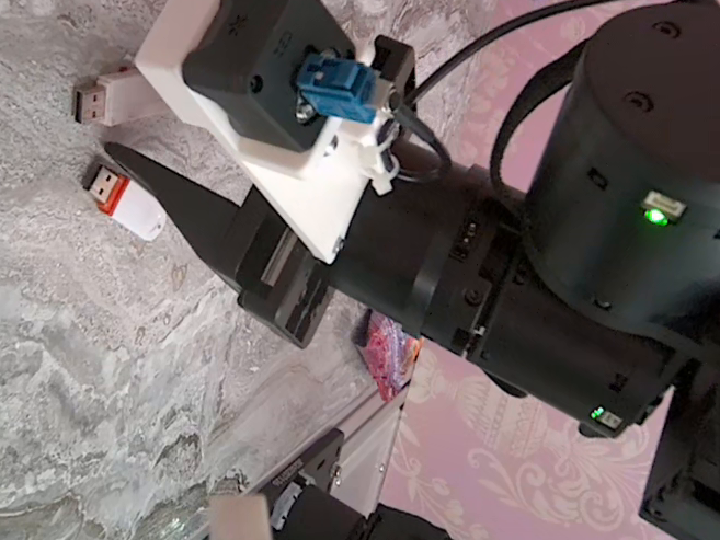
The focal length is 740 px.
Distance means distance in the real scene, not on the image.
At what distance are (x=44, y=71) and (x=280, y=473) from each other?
42.5 centimetres

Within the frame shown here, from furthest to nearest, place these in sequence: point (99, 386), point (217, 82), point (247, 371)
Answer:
point (247, 371)
point (99, 386)
point (217, 82)

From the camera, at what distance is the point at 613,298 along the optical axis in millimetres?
207

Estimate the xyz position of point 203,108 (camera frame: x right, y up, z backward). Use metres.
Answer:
(-0.040, 0.039, -0.179)

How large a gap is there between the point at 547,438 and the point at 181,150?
63.5cm

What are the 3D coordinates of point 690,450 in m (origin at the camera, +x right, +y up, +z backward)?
(0.087, -0.044, -0.226)

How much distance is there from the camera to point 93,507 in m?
0.37

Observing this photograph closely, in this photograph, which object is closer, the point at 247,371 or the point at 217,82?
the point at 217,82

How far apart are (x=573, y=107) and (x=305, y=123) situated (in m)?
0.07

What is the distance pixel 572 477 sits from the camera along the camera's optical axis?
2.827 feet

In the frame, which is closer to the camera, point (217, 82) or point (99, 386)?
point (217, 82)

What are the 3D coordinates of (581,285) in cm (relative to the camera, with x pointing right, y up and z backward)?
(5.6, -0.2, -21.0)

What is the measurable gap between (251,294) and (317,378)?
0.38m

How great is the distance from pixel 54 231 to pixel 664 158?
0.700 ft

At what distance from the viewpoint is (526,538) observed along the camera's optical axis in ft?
2.94

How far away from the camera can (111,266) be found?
1.037 ft

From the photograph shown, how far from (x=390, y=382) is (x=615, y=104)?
56.9 centimetres

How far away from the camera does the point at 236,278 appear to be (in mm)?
242

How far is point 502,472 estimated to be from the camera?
89.1 cm

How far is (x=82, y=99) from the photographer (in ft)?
0.84

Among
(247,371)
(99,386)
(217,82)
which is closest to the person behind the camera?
(217,82)

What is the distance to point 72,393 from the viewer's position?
0.32 meters
